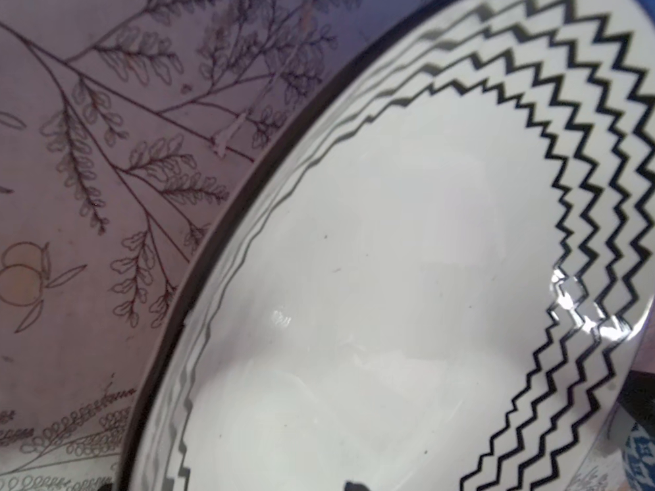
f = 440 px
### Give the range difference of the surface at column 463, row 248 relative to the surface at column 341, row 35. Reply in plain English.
The depth gap between the surface at column 341, row 35 and the farther surface at column 463, row 248 is 44 mm.

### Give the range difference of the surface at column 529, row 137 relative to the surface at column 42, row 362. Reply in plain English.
The depth gap between the surface at column 42, row 362 and the farther surface at column 529, row 137 is 64 mm.

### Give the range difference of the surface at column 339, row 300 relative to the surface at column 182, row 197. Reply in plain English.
The depth gap between the surface at column 182, row 197 and the farther surface at column 339, row 300 is 31 mm.

